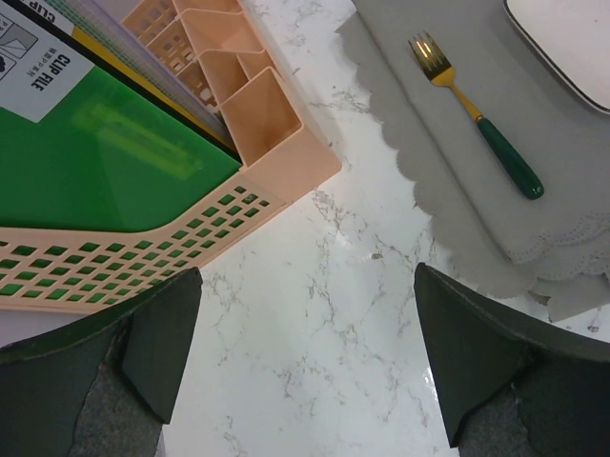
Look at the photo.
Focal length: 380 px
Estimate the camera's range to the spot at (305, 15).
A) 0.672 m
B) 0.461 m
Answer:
B) 0.461 m
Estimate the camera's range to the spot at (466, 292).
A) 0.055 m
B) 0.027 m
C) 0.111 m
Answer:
C) 0.111 m
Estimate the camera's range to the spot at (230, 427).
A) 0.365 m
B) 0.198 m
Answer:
A) 0.365 m
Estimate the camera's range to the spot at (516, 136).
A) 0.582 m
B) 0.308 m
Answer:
B) 0.308 m
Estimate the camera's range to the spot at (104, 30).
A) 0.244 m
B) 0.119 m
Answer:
A) 0.244 m
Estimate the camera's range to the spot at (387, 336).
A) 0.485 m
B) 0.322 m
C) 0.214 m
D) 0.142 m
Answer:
B) 0.322 m
